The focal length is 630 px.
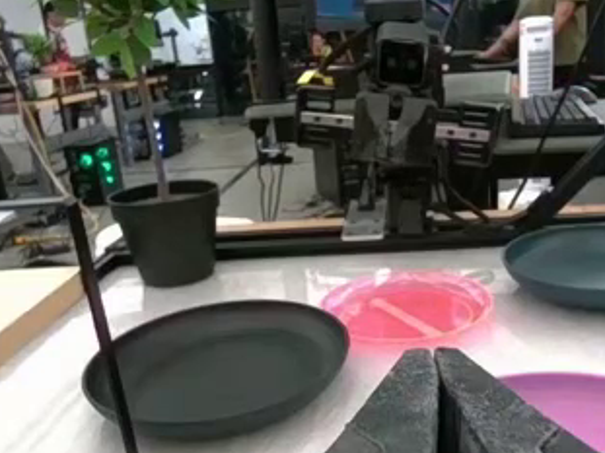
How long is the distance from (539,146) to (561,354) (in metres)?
0.71

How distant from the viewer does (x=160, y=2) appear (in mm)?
589

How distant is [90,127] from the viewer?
4.98 meters

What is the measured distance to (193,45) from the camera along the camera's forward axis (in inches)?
177.74

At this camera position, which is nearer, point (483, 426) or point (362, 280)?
point (483, 426)

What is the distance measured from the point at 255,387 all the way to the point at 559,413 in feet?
0.71

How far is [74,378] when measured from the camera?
1.706 ft

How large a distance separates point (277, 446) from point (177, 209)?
34.1cm

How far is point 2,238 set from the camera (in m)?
3.74

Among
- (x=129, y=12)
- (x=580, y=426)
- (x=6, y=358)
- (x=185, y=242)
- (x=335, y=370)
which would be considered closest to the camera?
(x=6, y=358)

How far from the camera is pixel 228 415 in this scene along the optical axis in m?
0.39

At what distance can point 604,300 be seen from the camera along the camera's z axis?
0.50 meters

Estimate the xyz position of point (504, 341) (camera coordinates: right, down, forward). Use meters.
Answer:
(0.164, 0.093, 0.490)

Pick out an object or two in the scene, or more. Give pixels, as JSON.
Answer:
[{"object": "person", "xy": [547, 2]}]

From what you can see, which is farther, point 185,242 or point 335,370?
point 185,242

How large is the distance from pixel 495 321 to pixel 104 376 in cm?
31.8

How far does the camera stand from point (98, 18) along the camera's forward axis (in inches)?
23.84

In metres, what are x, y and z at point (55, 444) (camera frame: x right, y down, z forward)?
(-0.164, 0.147, 0.431)
